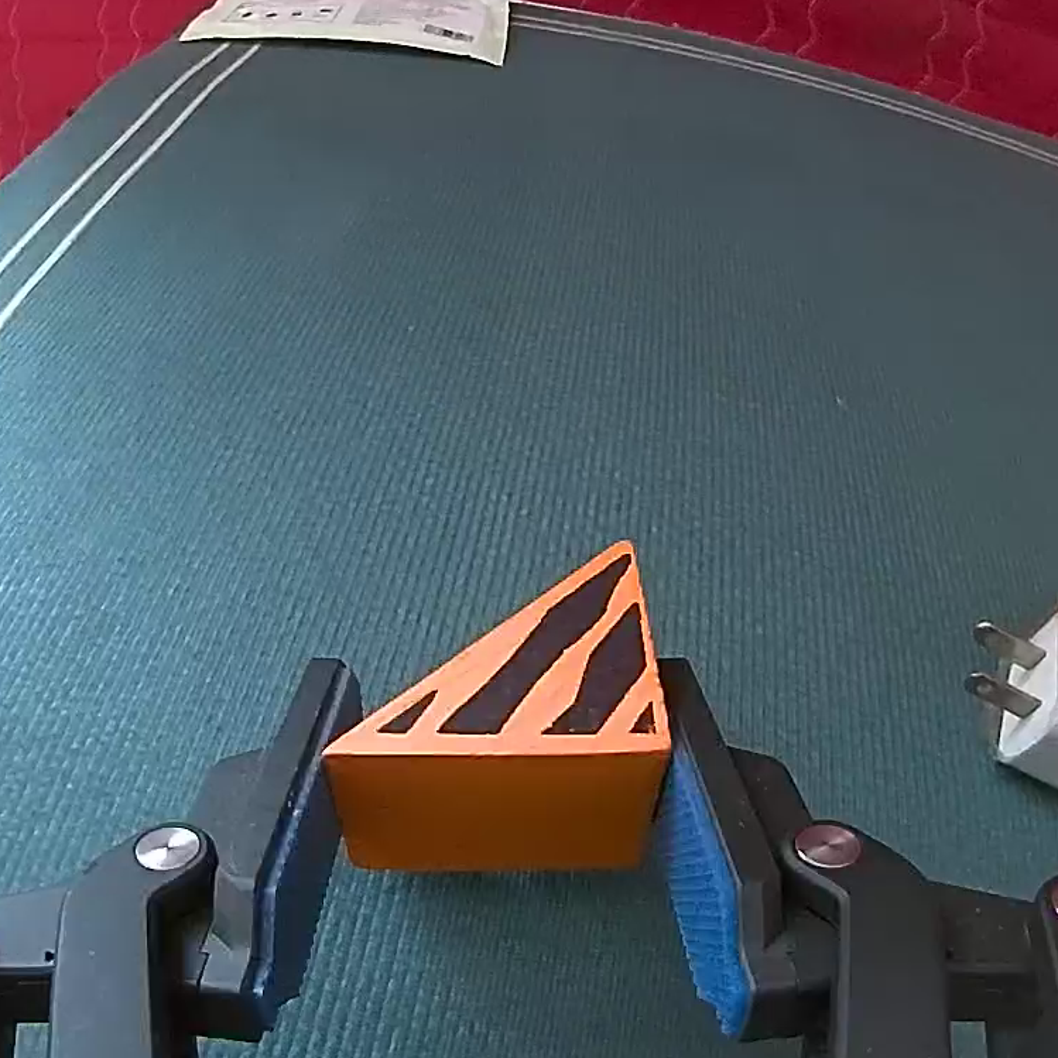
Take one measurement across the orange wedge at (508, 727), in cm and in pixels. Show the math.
Actual size ≈ 4.2 cm
Opposite edges: (323, 763), (665, 698)
Size in the image = sqrt((665 - 323)^2 + (763 - 698)^2) = 348 px
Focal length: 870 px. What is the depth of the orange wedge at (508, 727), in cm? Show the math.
Depth = focal length * actual size / size in the image = 870 * 4.2 / 348 = 10.5 cm
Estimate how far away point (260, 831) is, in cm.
8.0
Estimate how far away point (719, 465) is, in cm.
19.5
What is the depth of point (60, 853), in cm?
11.4
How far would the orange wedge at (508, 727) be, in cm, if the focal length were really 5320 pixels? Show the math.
Depth = focal length * actual size / size in the image = 5320 * 4.2 / 348 = 64.2 cm
